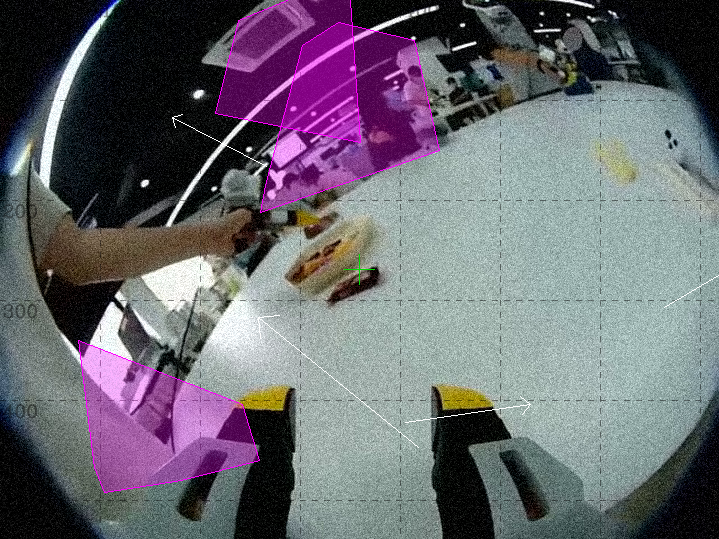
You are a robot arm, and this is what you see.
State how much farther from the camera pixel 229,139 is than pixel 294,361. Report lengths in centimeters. Around 284.1 cm.
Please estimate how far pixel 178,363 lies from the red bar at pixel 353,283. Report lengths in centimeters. Around 93.0 cm.
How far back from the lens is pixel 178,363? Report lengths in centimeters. Around 72.4 cm.
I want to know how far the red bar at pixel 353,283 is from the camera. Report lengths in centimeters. Around 32.1 cm.
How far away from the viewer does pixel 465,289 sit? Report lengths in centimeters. Around 20.6 cm.
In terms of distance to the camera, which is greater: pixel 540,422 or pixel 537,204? Pixel 537,204.
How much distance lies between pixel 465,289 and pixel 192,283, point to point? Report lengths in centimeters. Around 519.8 cm.
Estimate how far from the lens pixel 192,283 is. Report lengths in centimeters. Around 396.4 cm.
